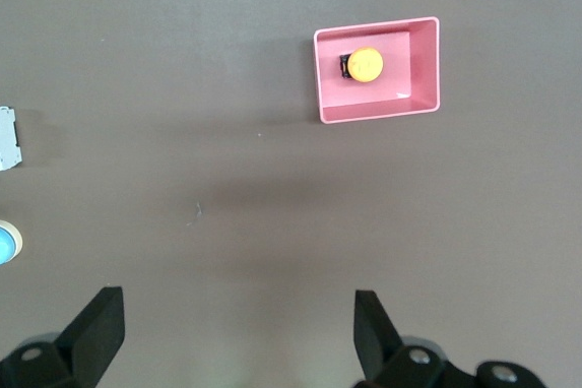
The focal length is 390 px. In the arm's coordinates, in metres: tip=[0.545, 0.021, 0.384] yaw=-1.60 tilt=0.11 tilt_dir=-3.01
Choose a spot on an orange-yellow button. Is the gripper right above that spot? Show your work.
Orange-yellow button: pixel (366, 61)
Going straight down, the gripper lands at: (252, 138)
Gap right in the image ≈ 0.129 m
Gap up in the image ≈ 0.101 m
Image right, in the arm's axes = (cos(yaw), sin(yaw)) = (cos(-1.60), sin(-1.60)) = (-0.029, -1.000)
Image up, in the arm's axes = (-sin(yaw), cos(yaw)) = (1.000, -0.029)
Move = gap right × image right + gap up × image up = 0.129 × (-0.029, -1.000) + 0.101 × (1.000, -0.029) = (0.097, -0.132) m
Goal = tip + move = (0.545, 0.021) + (0.097, -0.132) = (0.642, -0.111) m
Distance to move = √(0.097² + (-0.132)²) = 0.164 m
Lined up (within 0.02 m)? 0.164 ≥ 0.02, so no
